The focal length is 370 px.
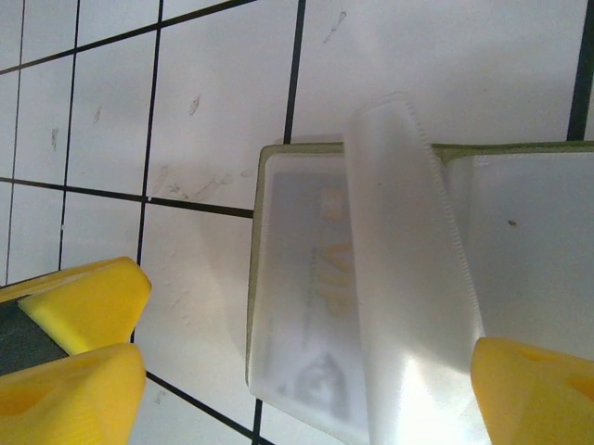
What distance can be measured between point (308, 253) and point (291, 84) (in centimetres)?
7.3

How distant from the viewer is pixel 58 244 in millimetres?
272

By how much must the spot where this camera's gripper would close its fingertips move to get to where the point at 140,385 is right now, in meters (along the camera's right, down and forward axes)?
(-0.042, 0.007, 0.001)

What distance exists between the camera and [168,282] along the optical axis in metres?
0.200

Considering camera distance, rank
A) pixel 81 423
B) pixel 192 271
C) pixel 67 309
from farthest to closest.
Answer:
pixel 192 271
pixel 67 309
pixel 81 423

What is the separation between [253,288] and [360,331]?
5.1 centimetres

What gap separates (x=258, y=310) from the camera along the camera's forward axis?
0.488ft

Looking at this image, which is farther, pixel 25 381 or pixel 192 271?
pixel 192 271

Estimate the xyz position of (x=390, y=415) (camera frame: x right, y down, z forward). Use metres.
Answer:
(0.029, 0.059, 0.114)

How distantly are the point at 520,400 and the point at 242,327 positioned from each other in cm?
12.0

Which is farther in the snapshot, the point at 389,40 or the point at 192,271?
the point at 192,271

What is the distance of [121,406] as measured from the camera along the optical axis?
8.4 cm

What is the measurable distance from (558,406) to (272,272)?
0.325ft

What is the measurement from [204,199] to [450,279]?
12.3 cm

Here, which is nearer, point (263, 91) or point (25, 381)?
point (25, 381)

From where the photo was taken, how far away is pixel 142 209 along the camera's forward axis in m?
0.214

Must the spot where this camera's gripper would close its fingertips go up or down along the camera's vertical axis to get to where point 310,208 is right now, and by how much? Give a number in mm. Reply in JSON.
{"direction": "up", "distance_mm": 41}

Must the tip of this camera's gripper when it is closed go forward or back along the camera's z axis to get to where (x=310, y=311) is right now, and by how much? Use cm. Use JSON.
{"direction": "forward", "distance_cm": 4.0}

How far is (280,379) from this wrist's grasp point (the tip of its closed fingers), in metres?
0.054

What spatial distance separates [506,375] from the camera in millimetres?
78

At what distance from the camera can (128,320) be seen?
0.126 metres

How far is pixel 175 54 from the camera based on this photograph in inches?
7.81

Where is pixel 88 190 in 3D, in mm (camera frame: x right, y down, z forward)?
(-142, -25, 249)

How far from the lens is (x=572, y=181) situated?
0.304 feet

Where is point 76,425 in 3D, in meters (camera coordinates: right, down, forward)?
(-0.041, 0.038, 0.068)

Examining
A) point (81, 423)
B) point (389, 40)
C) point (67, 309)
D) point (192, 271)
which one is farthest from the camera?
point (192, 271)

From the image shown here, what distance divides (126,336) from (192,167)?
0.095 metres
